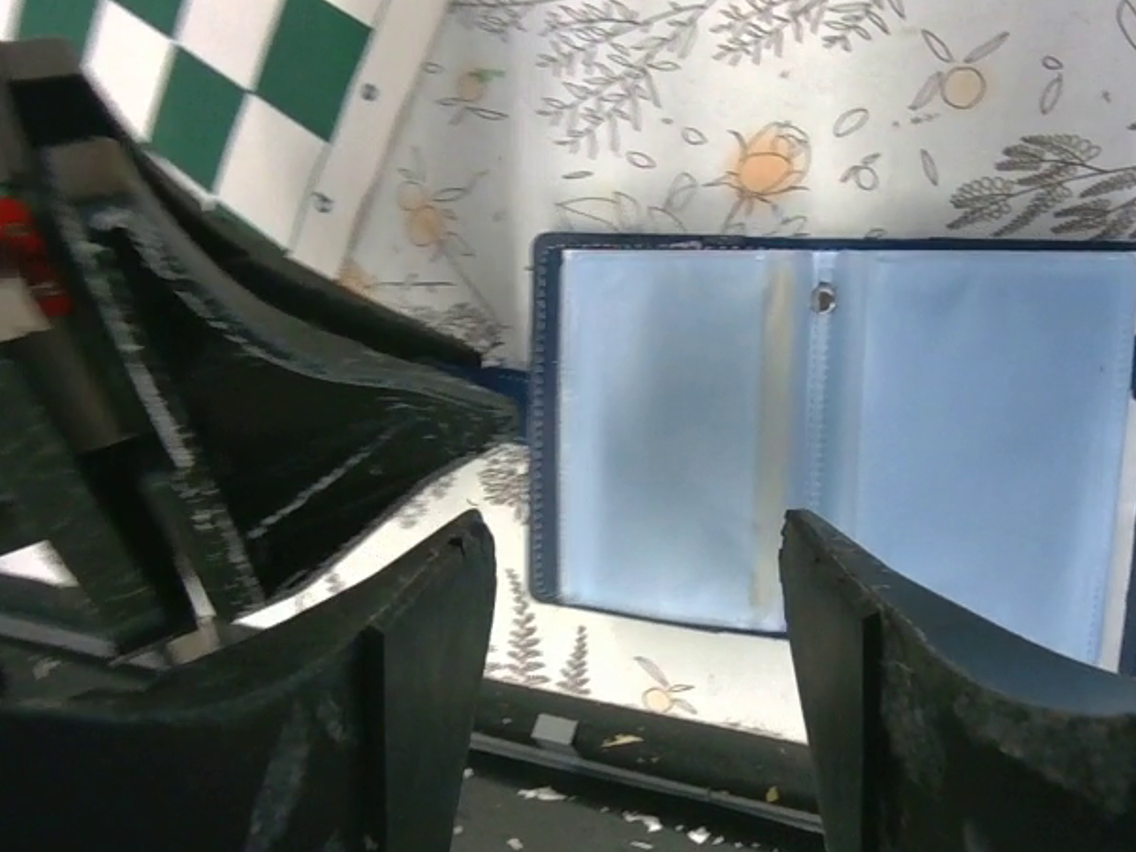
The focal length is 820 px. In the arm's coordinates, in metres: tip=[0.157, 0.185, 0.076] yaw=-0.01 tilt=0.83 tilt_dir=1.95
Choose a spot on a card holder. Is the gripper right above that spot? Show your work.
Card holder: at (930, 388)
Going straight down, the gripper lands at: (739, 470)
Gap right in the picture ≈ 0.046 m
Gap up in the picture ≈ 0.022 m
Picture right, in the arm's axes = (cos(yaw), sin(yaw)) = (cos(-0.01), sin(-0.01)) = (1.000, -0.010)
Picture up, in the arm's axes = (-sin(yaw), cos(yaw)) = (0.010, 1.000)
Move = gap right × picture right + gap up × picture up = 0.046 × (1.000, -0.010) + 0.022 × (0.010, 1.000) = (0.046, 0.022) m
New position = tip + move = (0.157, 0.185) + (0.046, 0.022) = (0.203, 0.207) m
Distance to move = √(0.046² + 0.022²) = 0.051 m
Lined up (within 0.02 m)? 0.051 ≥ 0.02, so no
